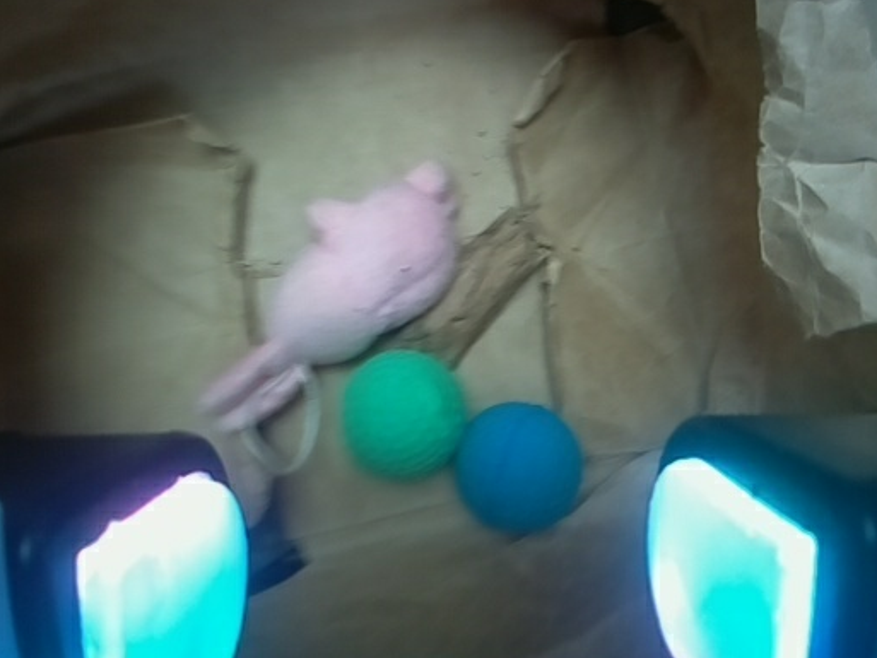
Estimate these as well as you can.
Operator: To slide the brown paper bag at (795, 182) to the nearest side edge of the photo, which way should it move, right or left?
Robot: Right
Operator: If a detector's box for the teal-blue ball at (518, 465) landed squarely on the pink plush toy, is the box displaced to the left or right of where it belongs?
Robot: Left
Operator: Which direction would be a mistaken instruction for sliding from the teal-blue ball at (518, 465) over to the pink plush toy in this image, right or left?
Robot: Right
